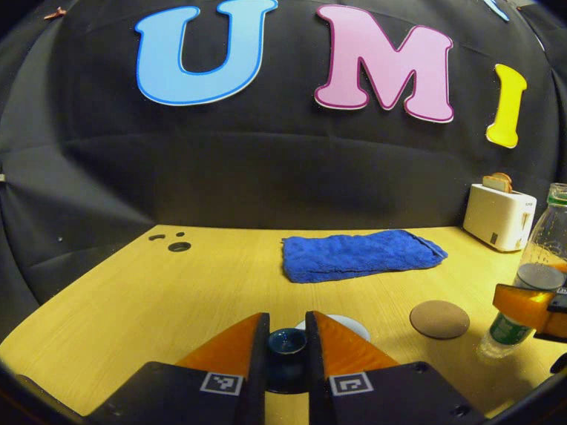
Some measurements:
- How far is the point at x=266, y=61 from where the picture was taken? Report lengths in cm. Roughly is fine. Tell me briefly.
- It's 13 cm away.
- quick check: the point at x=97, y=291 or the point at x=260, y=97 closer to cam? Tell me briefly.
- Looks like the point at x=97, y=291.
- Can you tell how far the point at x=153, y=64 is from the camera? Report lengths in cm. Roughly is fine. Tell me briefly.
- Maybe 13 cm.
- Would you say the point at x=306, y=27 or the point at x=215, y=210 is farther from the camera? Tell me briefly.
- The point at x=215, y=210, by depth.
- Please report the distance between the lens and the point at x=433, y=198. Report lengths in cm. Roughly is fine. Tell me briefly.
- Close to 19 cm.
